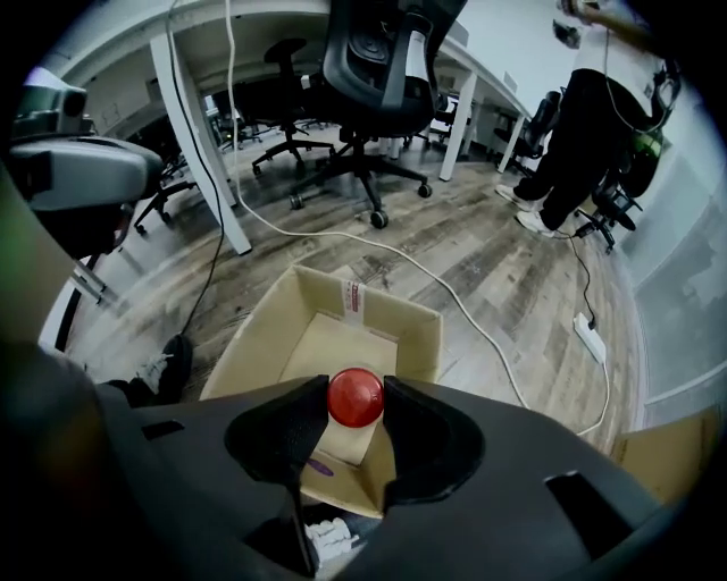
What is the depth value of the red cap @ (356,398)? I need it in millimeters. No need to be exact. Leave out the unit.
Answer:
90
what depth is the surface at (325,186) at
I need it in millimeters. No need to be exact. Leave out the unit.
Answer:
808
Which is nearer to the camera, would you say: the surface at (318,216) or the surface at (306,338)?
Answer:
surface at (306,338)
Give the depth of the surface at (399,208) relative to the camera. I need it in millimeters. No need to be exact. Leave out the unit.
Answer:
695
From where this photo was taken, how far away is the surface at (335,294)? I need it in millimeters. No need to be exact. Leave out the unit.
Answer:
321
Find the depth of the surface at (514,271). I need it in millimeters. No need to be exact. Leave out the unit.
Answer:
517
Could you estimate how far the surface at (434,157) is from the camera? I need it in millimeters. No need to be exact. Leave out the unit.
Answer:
1246
